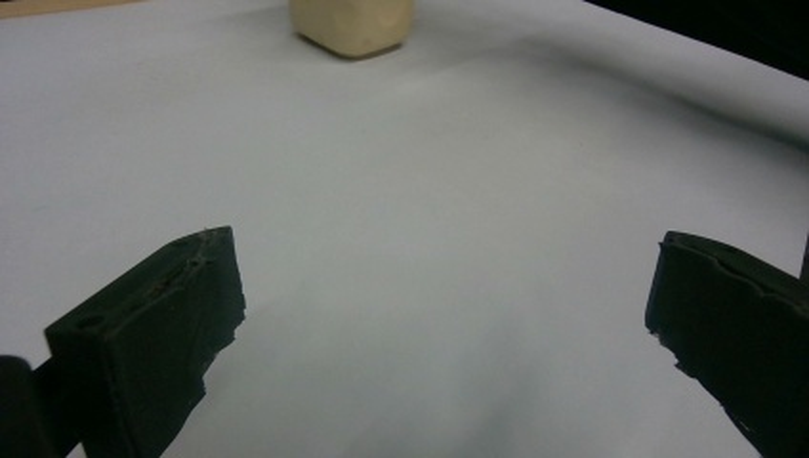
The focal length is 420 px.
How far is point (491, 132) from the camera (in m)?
0.28
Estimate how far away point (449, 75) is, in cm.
33.6
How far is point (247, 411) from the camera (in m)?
0.14
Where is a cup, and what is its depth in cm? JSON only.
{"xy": [353, 23], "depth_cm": 30.6}
